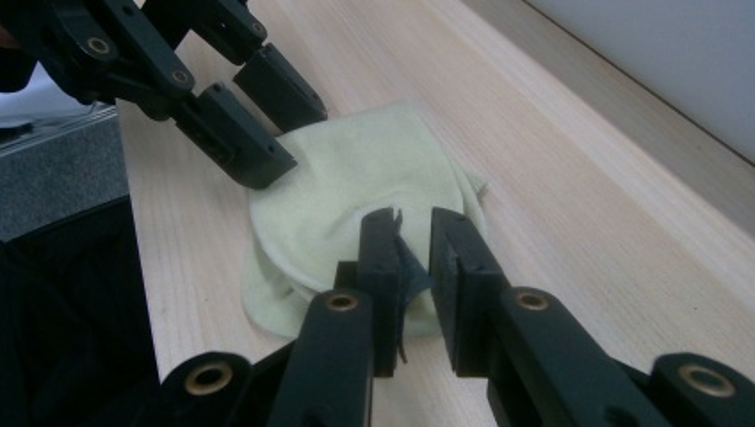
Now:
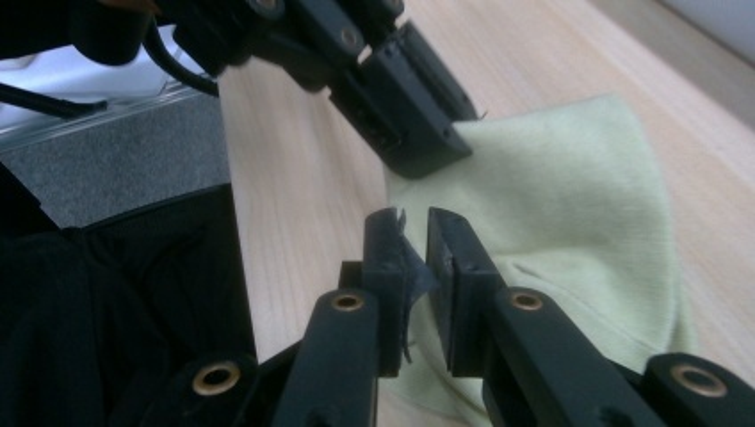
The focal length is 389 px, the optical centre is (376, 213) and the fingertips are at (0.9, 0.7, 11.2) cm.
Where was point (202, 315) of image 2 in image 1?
[123, 301]
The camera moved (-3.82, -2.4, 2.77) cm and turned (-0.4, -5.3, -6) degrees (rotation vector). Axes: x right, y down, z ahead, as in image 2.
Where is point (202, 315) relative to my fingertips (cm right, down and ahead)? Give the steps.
In image 1: (123, 301)
Lens distortion: small
Without the rotation = (123, 301) rotated by (0.4, 5.3, 6) degrees = (165, 270)
Disparity in y = 270 − 315 = -45 px
Pixels from centre = 270 − 213 = 57 px
Depth = (focal length × move down − pixels from centre × move ahead) ÷ disparity = (389 × (-2.4) − 57 × 2.77) ÷ (-45) = (-933.6 − 157.89) ÷ (-45) = -1091.49 ÷ (-45) = 24.3 cm
Right of the camera ≈ -11.0 cm
Down from the camera ≈ 6.4 cm
Offset = (right, down, depth) − fingertips = (-11.0, 6.4, 24.3) − (0.9, 0.7, 11.2) = (-11.9, 5.7, 13.1) cm
Between the fingers? no
